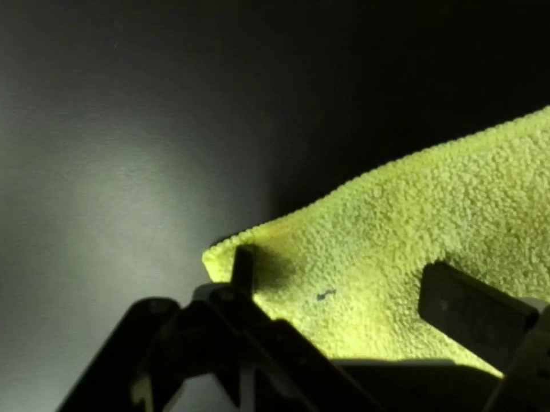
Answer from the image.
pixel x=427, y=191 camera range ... 145 millimeters.
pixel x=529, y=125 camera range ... 137 millimeters.
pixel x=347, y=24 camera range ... 140 millimeters.
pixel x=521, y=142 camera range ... 139 millimeters.
